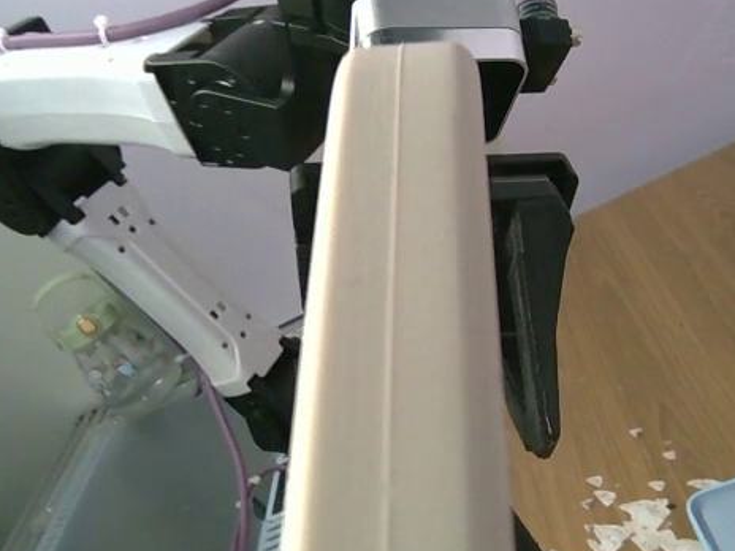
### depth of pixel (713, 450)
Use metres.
0.420 metres

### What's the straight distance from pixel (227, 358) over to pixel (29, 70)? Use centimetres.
24.8 centimetres

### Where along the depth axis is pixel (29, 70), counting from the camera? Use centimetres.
38.0 centimetres

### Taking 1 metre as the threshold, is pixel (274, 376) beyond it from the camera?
Nope

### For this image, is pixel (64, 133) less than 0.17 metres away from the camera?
Nope

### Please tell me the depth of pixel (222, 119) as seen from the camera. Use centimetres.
31.2 centimetres

